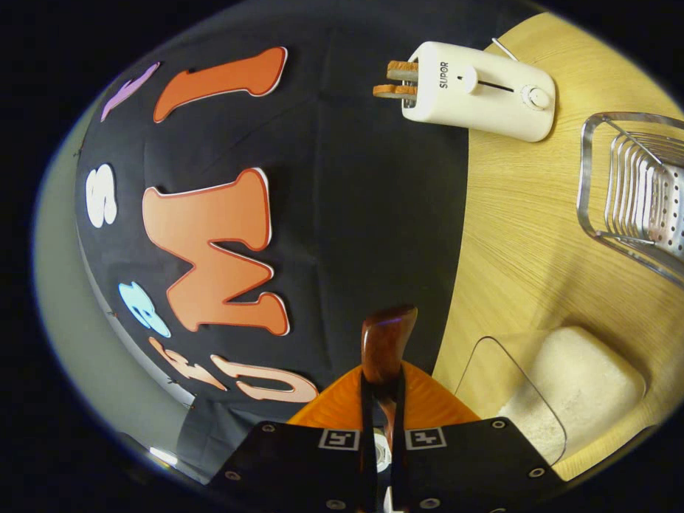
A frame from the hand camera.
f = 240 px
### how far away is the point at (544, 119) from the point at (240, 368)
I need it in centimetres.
About 86 cm.

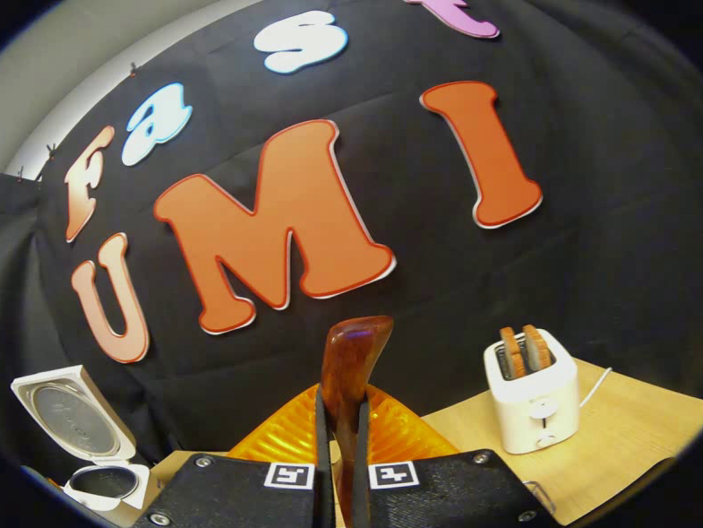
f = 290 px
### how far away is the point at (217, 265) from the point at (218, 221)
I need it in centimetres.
About 8 cm.

